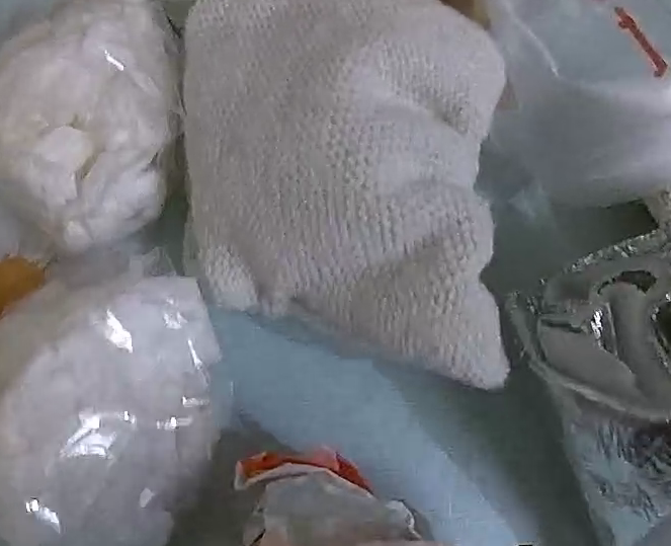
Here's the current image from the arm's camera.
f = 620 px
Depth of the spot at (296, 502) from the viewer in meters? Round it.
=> 0.10 m
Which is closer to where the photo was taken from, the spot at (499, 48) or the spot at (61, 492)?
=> The spot at (61, 492)
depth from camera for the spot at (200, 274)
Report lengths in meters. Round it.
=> 0.13 m
